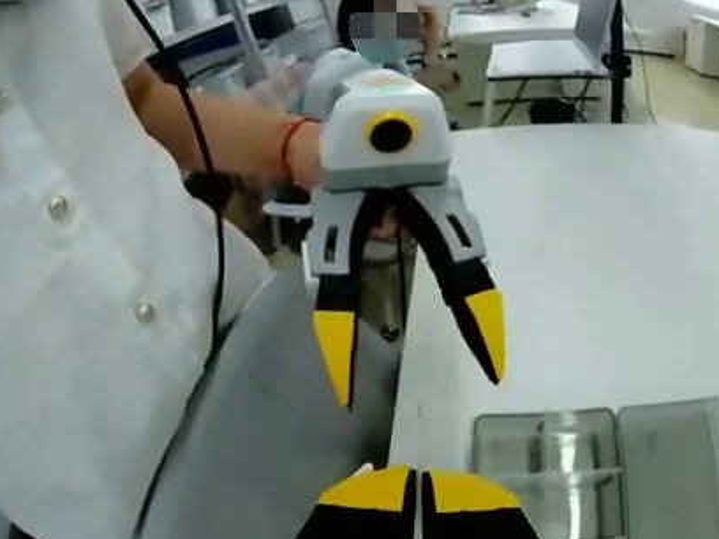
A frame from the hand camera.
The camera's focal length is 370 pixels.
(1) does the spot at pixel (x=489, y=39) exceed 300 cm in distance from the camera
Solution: No.
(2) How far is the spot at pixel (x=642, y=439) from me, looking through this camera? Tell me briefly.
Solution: About 20.8 cm.
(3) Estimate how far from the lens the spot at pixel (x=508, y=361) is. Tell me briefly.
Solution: Looks like 33.5 cm.
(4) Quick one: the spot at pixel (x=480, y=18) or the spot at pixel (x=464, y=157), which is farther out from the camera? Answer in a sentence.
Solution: The spot at pixel (x=480, y=18) is the farther one.
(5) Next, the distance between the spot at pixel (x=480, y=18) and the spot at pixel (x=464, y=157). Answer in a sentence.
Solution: My estimate is 220.5 cm.
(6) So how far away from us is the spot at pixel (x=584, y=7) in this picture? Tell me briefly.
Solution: Around 64.9 cm.
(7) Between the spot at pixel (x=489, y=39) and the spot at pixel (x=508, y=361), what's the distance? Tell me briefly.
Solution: Roughly 197.7 cm in a straight line.
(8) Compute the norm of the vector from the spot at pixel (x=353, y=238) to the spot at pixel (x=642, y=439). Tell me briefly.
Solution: Just about 26.9 cm.
